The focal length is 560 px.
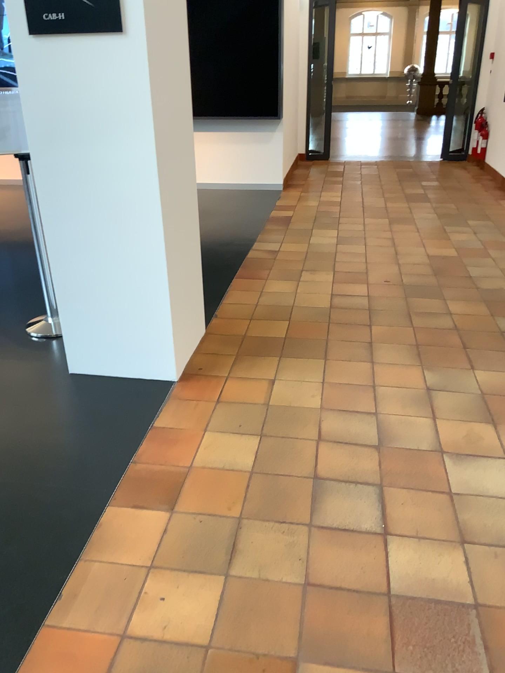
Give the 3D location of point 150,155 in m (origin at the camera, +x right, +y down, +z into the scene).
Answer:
(-0.44, -0.75, 2.41)

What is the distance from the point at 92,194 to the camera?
2506mm

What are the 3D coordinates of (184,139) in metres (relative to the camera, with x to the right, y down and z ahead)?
(-0.34, -0.95, 2.81)

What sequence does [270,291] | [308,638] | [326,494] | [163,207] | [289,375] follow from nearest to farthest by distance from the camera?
[308,638] < [326,494] < [163,207] < [289,375] < [270,291]

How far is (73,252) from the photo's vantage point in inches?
104

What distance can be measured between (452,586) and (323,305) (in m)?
2.27

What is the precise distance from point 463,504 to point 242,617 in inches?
36.3

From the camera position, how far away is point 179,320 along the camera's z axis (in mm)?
2959

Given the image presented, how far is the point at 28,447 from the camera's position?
240cm

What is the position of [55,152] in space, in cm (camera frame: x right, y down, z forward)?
(-86, -78, 246)

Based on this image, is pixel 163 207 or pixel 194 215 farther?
pixel 194 215

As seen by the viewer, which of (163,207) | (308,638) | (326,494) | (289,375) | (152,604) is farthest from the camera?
(289,375)

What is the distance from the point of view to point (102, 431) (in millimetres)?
2502

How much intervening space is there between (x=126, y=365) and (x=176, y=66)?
1472 millimetres

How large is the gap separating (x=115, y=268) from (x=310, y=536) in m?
1.50

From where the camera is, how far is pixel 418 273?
4332 mm

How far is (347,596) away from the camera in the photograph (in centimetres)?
169

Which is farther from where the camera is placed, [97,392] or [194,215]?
[194,215]

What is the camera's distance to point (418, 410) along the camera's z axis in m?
2.61

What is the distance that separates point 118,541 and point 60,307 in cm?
132

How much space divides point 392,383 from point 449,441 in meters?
0.50

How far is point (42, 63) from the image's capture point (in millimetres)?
2303

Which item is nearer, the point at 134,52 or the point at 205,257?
the point at 134,52
